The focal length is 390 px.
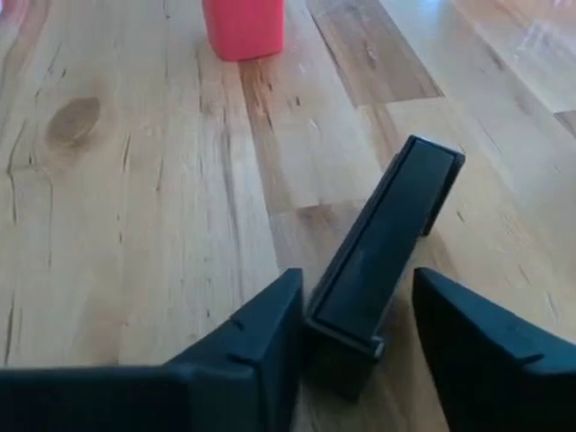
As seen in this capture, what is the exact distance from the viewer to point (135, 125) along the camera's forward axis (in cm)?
13.4

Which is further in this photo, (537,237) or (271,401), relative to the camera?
(537,237)

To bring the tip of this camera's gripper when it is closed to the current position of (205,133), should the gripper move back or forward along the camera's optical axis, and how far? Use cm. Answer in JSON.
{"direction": "forward", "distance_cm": 2.6}

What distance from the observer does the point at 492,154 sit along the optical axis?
13.5 centimetres

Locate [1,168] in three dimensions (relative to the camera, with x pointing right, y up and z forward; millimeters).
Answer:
(-83, 14, 121)

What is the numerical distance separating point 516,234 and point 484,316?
0.189 ft

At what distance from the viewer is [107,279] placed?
0.103 meters

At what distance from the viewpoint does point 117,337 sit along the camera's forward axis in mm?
94

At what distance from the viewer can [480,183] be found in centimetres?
12.7

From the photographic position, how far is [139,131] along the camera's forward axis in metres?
0.133

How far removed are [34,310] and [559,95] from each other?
0.203 meters

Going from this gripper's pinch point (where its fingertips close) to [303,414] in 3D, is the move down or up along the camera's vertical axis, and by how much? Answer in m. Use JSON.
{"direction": "down", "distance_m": 0.025}

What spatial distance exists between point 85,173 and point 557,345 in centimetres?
12.6

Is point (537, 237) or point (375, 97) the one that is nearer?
point (537, 237)

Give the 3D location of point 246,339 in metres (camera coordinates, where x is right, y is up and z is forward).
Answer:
(-0.007, -0.021, 0.067)

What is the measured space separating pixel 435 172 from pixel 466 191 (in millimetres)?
33

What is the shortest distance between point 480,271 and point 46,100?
15.1cm

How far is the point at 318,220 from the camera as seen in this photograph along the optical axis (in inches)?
4.55

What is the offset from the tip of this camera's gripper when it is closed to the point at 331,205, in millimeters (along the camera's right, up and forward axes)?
(-9, 22, 11)

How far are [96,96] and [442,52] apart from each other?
0.470 ft

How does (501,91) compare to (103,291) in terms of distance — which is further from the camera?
(501,91)

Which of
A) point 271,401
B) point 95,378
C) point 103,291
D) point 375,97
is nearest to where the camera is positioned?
point 95,378

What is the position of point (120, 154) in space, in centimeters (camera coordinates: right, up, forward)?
(-5.2, 1.9, 12.7)

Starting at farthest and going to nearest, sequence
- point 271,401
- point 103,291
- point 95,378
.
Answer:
point 103,291
point 271,401
point 95,378

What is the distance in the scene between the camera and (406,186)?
3.82 inches

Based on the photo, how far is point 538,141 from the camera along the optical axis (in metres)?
0.141

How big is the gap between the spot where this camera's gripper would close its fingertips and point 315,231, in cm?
2.1
